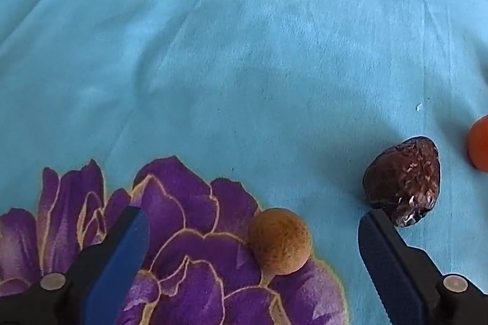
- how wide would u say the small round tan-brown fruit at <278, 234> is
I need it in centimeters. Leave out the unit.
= 2.3
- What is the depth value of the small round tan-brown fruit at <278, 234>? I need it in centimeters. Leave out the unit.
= 12.7
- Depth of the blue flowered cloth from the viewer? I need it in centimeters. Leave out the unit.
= 18.4
